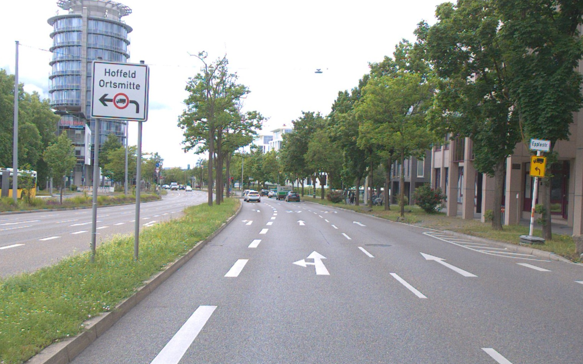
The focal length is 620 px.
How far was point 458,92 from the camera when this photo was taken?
24124 mm

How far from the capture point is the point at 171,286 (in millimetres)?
10402

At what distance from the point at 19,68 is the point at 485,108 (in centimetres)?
3246

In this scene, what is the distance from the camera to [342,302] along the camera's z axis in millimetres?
8811

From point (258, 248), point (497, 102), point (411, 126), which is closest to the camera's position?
point (258, 248)

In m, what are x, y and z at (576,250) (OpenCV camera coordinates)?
(7.49, 1.72, 16.27)

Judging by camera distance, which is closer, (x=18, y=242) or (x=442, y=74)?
(x=18, y=242)

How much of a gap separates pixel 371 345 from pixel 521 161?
26035mm

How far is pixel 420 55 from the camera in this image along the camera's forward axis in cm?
2422

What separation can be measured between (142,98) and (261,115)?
51.4 m

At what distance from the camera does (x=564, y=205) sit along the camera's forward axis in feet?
110

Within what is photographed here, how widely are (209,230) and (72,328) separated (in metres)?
14.7

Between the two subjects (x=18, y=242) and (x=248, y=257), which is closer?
(x=248, y=257)

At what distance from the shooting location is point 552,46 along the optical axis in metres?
20.4

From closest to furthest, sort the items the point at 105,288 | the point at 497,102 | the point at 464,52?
the point at 105,288 → the point at 464,52 → the point at 497,102

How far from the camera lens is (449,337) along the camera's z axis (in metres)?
6.67

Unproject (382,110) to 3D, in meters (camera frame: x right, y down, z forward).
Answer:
(5.54, -4.14, 37.62)

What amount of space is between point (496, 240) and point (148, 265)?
12551 millimetres

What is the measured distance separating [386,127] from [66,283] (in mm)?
31929

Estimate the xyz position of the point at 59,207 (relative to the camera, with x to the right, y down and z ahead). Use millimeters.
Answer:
(-17591, 1831, 46366)

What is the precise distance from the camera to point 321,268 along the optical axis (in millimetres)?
13042

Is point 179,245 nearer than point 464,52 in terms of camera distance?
Yes

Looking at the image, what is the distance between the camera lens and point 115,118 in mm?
11356
